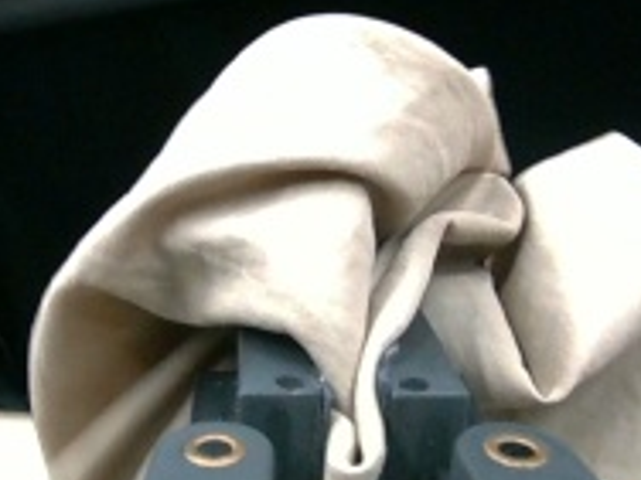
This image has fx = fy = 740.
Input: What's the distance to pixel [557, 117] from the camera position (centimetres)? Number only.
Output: 114.5
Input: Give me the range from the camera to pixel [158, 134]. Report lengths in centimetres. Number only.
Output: 125.3
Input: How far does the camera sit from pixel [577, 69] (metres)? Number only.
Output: 1.119
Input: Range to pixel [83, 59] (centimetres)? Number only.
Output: 122.3
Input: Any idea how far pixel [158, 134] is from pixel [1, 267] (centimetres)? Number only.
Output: 44.5
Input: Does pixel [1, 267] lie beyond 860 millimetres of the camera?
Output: Yes
